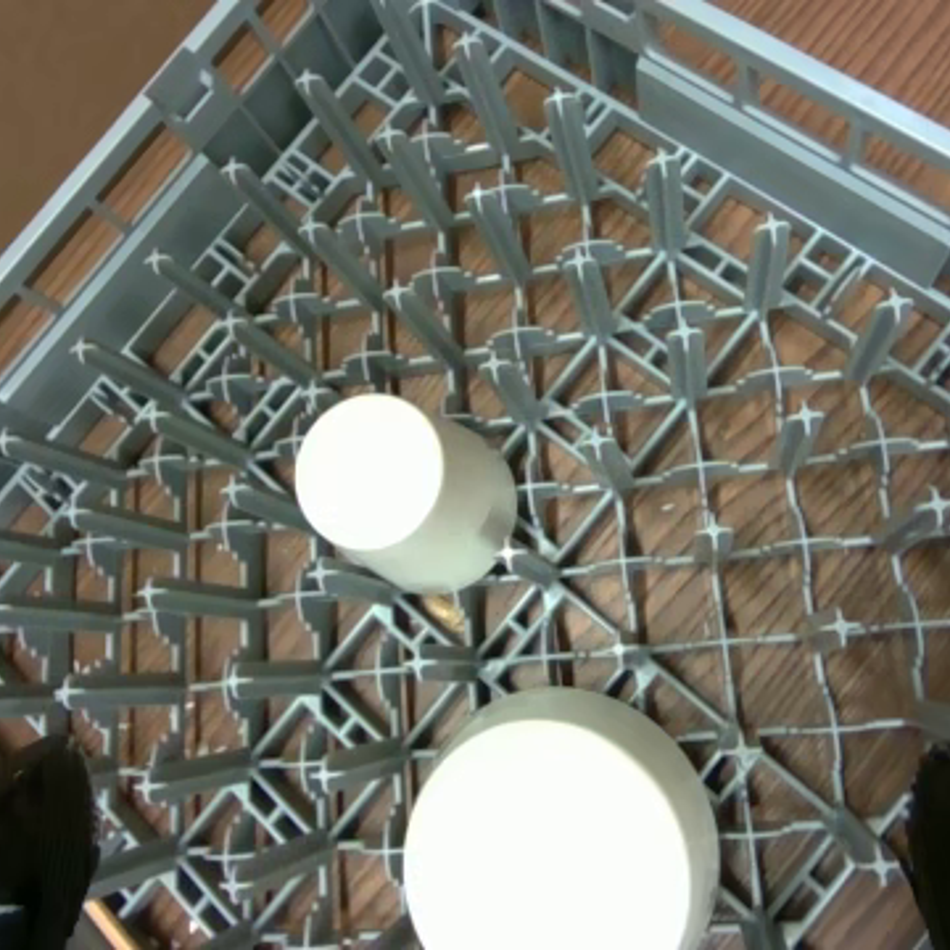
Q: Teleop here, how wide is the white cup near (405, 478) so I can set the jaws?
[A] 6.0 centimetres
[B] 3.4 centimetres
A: [A] 6.0 centimetres
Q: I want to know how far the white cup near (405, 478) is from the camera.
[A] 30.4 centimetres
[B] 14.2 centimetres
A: [A] 30.4 centimetres
